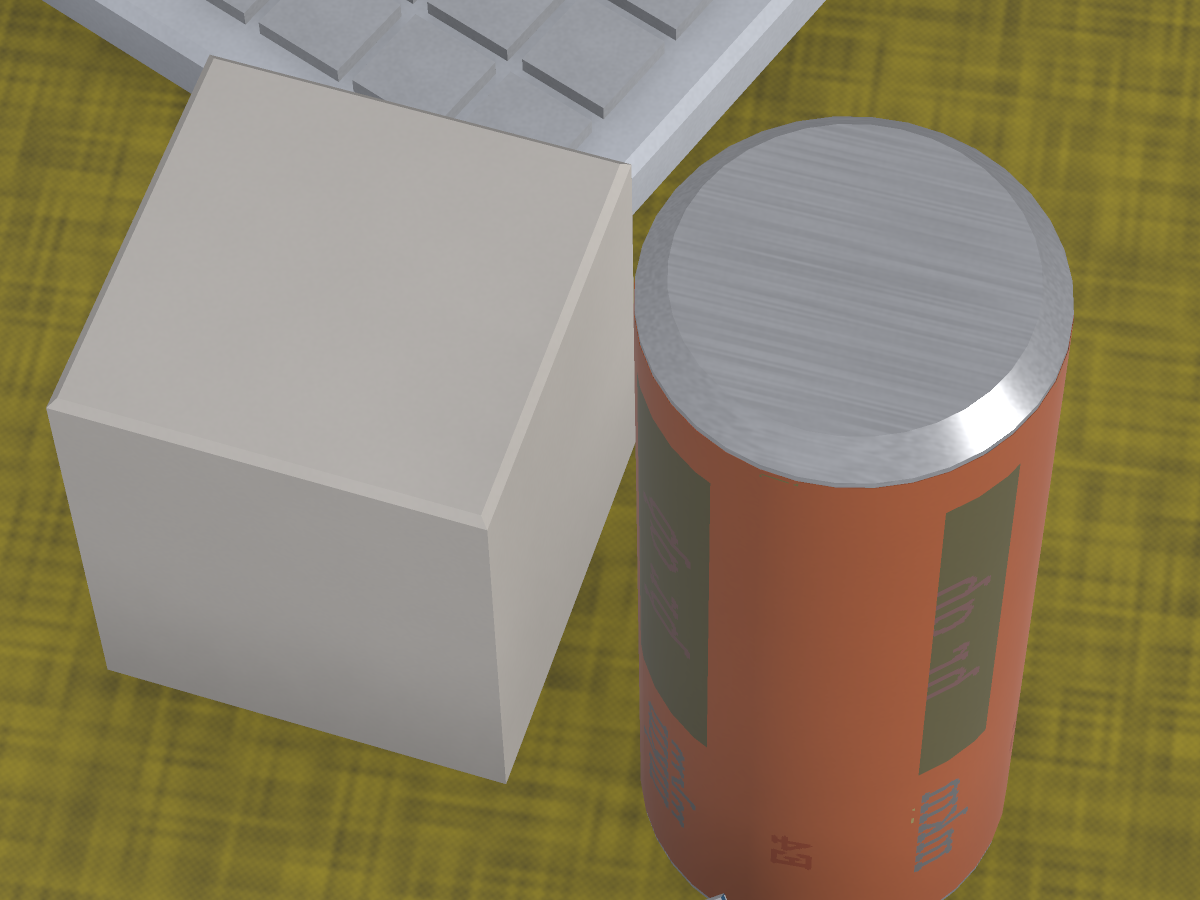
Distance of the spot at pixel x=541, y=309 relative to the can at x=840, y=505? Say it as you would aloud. eighty-six millimetres
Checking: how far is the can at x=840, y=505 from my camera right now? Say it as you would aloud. five hundred fourteen millimetres
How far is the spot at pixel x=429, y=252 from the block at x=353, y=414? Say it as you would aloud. twenty-eight millimetres
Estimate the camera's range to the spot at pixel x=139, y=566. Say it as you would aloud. six hundred twelve millimetres
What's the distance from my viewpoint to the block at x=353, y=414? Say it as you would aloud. five hundred seventy-nine millimetres
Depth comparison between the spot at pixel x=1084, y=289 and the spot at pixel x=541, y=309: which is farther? the spot at pixel x=1084, y=289
